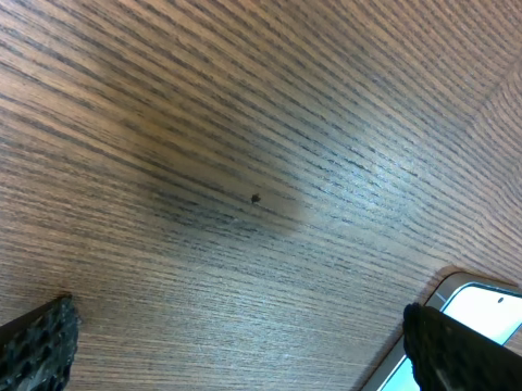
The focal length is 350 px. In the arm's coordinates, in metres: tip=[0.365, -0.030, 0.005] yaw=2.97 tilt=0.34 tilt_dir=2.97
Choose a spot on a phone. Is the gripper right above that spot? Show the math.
Phone: pixel (488, 304)
Going straight down, the gripper lands at: (225, 278)
Gap right in the picture ≈ 0.124 m
Gap up in the picture ≈ -0.041 m
Picture right, in the arm's axes = (cos(yaw), sin(yaw)) = (cos(2.97), sin(2.97)) = (-0.985, 0.171)
Picture up, in the arm's axes = (-sin(yaw), cos(yaw)) = (-0.171, -0.985)
Move = gap right × picture right + gap up × picture up = 0.124 × (-0.985, 0.171) + (-0.041) × (-0.171, -0.985) = (-0.115, 0.062) m
Goal = tip + move = (0.365, -0.030) + (-0.115, 0.062) = (0.250, 0.032) m
Length of the move = √((-0.115)² + 0.062²) = 0.131 m
Lined up (within 0.02 m)? 0.131 ≥ 0.02, so no
